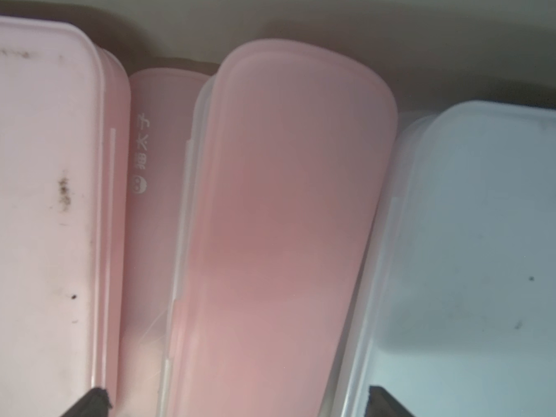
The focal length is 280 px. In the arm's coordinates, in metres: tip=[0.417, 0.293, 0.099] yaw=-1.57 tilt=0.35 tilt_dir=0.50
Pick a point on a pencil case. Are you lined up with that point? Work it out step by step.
Pencil case: pixel (275, 229)
Spot straight below the gripper: (249, 351)
Offset right in the picture ~ 0.010 m
Offset up in the picture ~ 0.049 m
Picture right, in the arm's axes = (cos(yaw), sin(yaw)) = (cos(-1.57), sin(-1.57)) = (0.001, -1.000)
Picture up, in the arm's axes = (-sin(yaw), cos(yaw)) = (1.000, 0.001)
Move = offset right * picture right + offset up * picture up = 0.010 * (0.001, -1.000) + 0.049 * (1.000, 0.001) = (0.049, -0.010) m
Goal = tip + move = (0.417, 0.293) + (0.049, -0.010) = (0.466, 0.283) m
Distance to move = sqrt(0.049**2 + (-0.010)**2) = 0.050 m
Lined up (within 0.02 m)? 0.050 >= 0.02, so no
